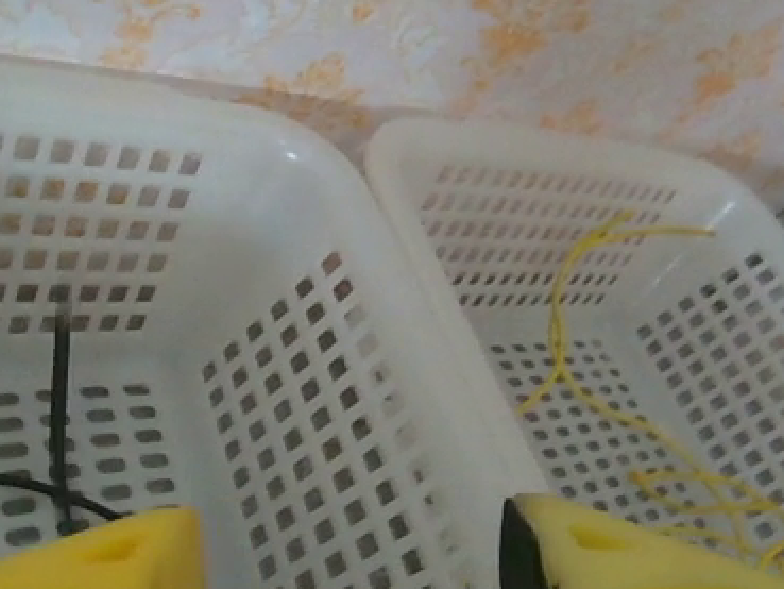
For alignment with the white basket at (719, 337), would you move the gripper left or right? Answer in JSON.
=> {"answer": "right"}
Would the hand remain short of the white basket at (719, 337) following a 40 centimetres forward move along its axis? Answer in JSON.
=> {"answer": false}
